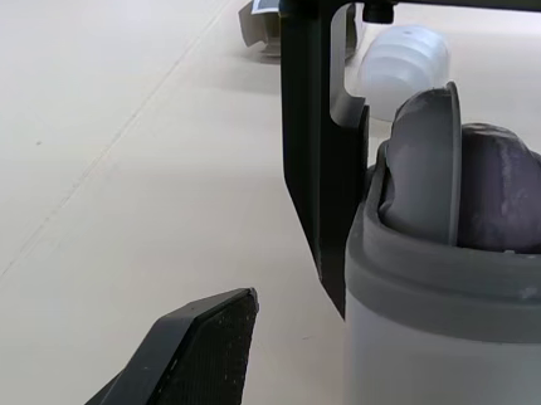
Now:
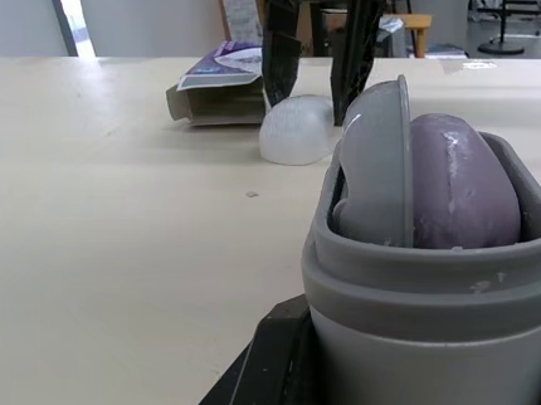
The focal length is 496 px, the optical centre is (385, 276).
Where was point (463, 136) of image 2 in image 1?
moved
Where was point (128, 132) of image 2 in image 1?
[167, 40]
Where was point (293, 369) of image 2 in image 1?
on the gripper
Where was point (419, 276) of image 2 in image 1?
moved
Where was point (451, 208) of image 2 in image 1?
moved
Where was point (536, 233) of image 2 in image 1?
on the gripper
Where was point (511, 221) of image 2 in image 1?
on the gripper
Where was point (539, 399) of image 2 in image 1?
on the gripper
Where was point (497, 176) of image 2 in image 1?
on the gripper
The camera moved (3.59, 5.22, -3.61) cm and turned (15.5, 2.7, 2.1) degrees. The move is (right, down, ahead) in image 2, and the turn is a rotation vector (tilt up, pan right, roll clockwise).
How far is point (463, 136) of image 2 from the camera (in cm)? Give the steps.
In image 1: it moved, so can't triangulate
Estimated depth ≈ 8.1 cm
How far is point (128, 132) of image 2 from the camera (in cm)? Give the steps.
In image 1: (167, 40)
Lens distortion: small
Without the rotation = (167, 40) rotated by (-15.5, -2.7, -2.1) degrees = (152, 194)
Parallax in y = 194 − 132 = 62 px
Pixels from centre = 194 − 276 = -82 px
Depth = (focal length × move down − pixels from centre × move ahead) ÷ parallax = (496 × 5.22 − (-82) × (-3.61)) ÷ 62 = (2589.12 − 296.02) ÷ 62 = 2293.1 ÷ 62 = 37.0 cm
